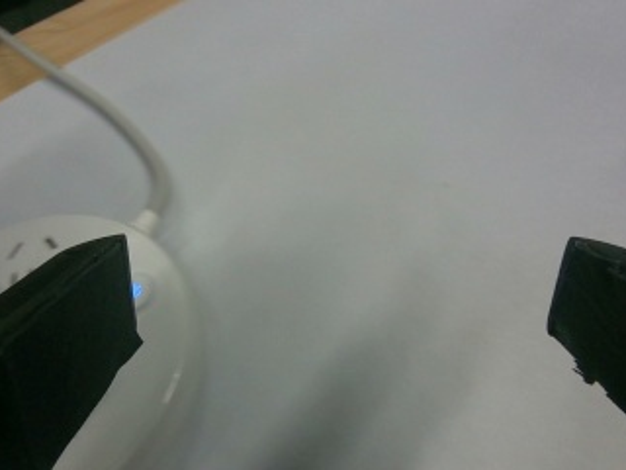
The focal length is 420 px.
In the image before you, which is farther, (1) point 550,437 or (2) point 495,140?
(2) point 495,140

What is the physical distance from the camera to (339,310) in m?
0.187

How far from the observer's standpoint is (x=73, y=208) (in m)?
0.212

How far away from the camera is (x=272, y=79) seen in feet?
0.888

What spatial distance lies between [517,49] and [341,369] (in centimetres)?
25.3

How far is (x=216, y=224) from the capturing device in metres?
0.209

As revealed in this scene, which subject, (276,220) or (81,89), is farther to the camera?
(81,89)

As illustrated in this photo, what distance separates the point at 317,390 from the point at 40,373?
0.122 metres

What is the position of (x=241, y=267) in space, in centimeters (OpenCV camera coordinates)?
(-3.3, 1.5, 19.6)

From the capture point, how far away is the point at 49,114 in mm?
249

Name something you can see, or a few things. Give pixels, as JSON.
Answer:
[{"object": "tiny blue light", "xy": [137, 290]}]

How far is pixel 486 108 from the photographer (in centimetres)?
26.0

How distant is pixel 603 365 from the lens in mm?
76

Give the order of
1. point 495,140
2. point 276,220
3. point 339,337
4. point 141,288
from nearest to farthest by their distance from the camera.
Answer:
point 141,288
point 339,337
point 276,220
point 495,140

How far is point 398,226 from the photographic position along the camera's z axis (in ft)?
0.694

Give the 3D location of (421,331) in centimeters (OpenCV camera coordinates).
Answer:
(4.6, 4.1, 18.2)

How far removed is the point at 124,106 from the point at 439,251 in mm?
201

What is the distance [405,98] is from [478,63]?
6.4 cm
